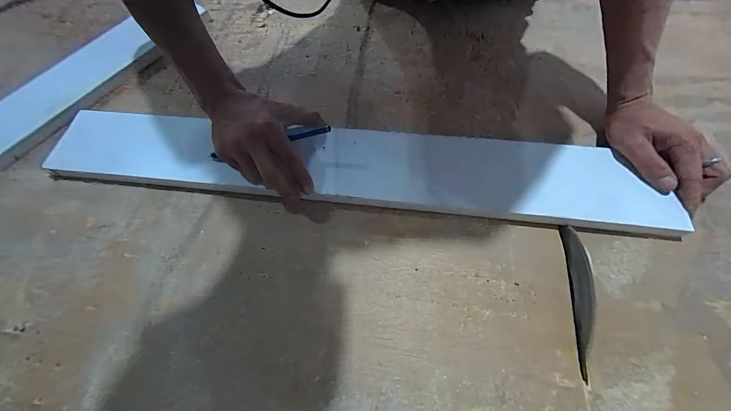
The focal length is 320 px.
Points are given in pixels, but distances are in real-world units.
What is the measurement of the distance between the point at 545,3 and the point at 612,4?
0.223m

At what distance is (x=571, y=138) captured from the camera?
42.5cm

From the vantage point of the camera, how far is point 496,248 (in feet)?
1.182

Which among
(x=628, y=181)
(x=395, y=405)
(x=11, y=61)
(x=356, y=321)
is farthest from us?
(x=11, y=61)

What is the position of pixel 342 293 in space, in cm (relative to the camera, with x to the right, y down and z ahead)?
(-2.5, 9.6, 34.8)

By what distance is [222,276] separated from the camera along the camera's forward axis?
1.197ft

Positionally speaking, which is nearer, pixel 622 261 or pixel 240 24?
pixel 622 261

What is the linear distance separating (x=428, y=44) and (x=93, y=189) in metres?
0.534

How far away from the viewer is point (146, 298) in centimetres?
35.7

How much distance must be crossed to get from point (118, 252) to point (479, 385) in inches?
16.90

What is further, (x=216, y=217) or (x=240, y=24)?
(x=240, y=24)

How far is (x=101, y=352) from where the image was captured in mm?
332

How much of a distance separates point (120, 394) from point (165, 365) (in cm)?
4.7

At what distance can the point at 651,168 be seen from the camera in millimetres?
354

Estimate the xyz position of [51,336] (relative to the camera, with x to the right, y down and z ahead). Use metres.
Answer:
(-0.344, 0.144, 0.347)

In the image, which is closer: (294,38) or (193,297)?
(193,297)

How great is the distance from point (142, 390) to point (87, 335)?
0.311 feet

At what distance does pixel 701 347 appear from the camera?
303 millimetres

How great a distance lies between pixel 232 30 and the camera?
55.8cm

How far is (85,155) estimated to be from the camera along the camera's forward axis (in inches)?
16.69

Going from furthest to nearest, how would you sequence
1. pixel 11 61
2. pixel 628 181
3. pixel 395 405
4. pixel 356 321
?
pixel 11 61
pixel 628 181
pixel 356 321
pixel 395 405

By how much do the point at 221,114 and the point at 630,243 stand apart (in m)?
0.480

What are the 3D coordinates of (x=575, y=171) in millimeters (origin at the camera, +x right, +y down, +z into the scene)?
(251, -40, 379)
